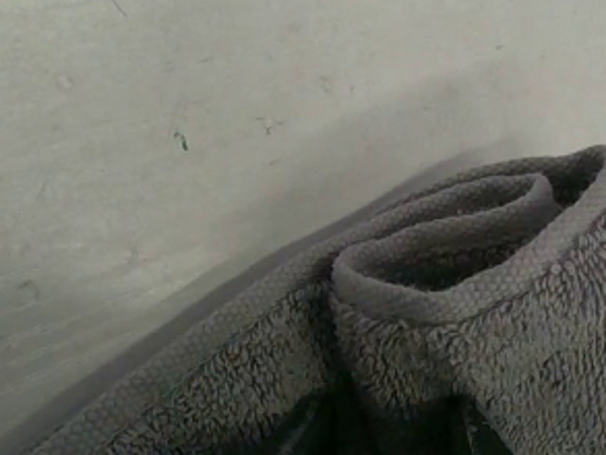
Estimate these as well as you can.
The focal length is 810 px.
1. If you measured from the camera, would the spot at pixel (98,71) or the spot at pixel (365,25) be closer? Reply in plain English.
The spot at pixel (98,71) is closest.
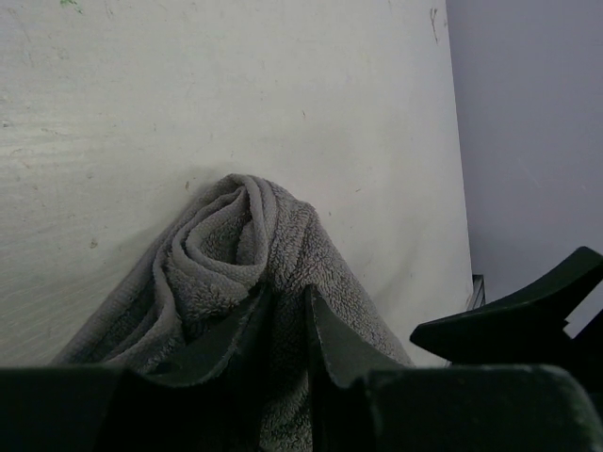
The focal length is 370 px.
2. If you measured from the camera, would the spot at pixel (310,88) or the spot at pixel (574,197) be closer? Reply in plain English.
The spot at pixel (310,88) is closest.
